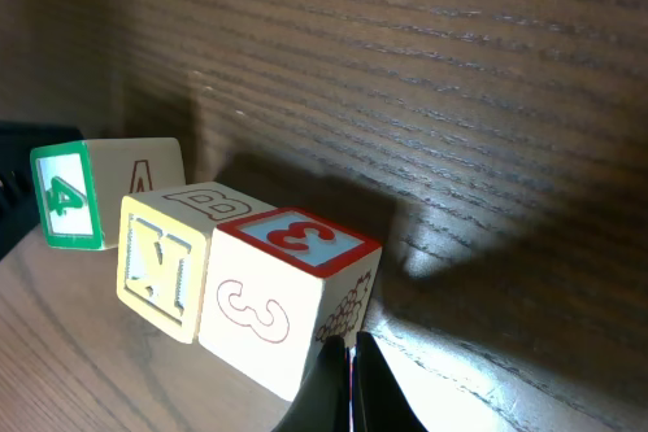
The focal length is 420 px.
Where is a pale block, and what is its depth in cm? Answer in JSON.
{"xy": [172, 217], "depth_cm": 9.6}
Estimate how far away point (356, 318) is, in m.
0.102
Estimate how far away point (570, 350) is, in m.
0.089
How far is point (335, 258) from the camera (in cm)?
8.9
